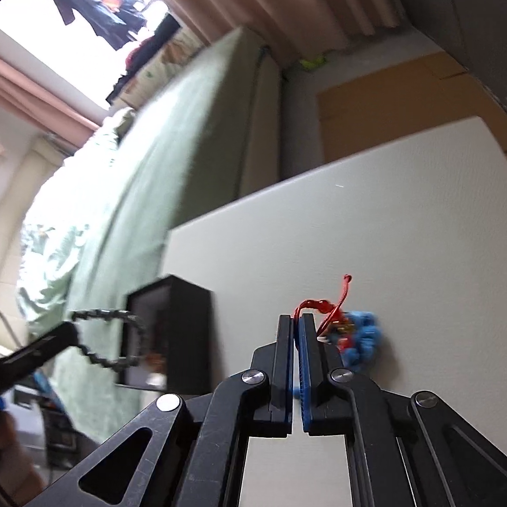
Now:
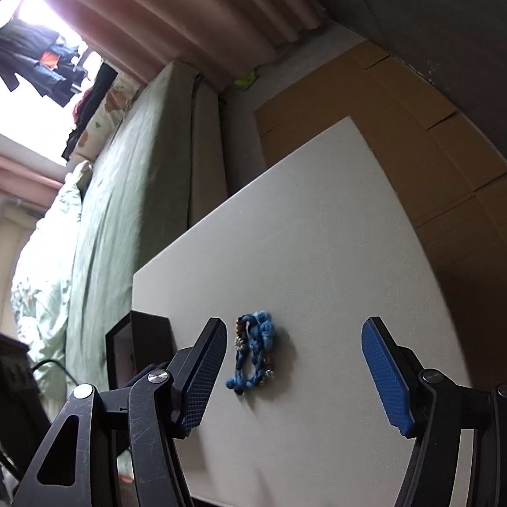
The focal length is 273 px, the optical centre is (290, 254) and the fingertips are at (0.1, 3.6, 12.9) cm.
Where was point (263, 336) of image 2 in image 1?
[365, 344]
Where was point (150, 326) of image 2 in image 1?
[193, 298]
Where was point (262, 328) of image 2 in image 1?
[366, 334]
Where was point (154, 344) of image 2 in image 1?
[192, 321]
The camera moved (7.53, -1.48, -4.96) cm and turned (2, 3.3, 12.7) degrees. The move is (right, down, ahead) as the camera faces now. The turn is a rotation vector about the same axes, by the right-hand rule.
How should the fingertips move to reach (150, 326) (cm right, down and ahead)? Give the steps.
Match in image 1: (193, 298)
Lens distortion: too large to triangulate
Depth ≈ 30.1 cm
Right of the camera ≈ -17.6 cm
Down from the camera ≈ 9.1 cm
Offset = (right, down, depth) - fingertips = (-17.6, 9.1, 30.1) - (0.1, 3.6, 12.9) = (-17.7, 5.5, 17.2) cm
Would closing now pinch that exact spot? no
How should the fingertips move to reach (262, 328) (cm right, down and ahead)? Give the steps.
Match in image 1: (366, 334)
Lens distortion: small
Corrected for the turn = (366, 334) rotated by (-2, -3.3, -12.7) degrees = (367, 326)
Disparity in x = 367 - 262 = 105 px
Pixels from centre = 367 - 290 = 77 px
Depth = (focal length * move right - pixels from centre * move ahead) / disparity = (273 * 7.53 - 77 * (-4.96)) / 105 = (2055.69 - (-381.92)) / 105 = 2437.61 / 105 = 23.2 cm
Right of the camera ≈ -2.4 cm
Down from the camera ≈ 6.5 cm
Offset = (right, down, depth) - fingertips = (-2.4, 6.5, 23.2) - (0.1, 3.6, 12.9) = (-2.5, 2.9, 10.3) cm
Would closing now pinch that exact spot? no
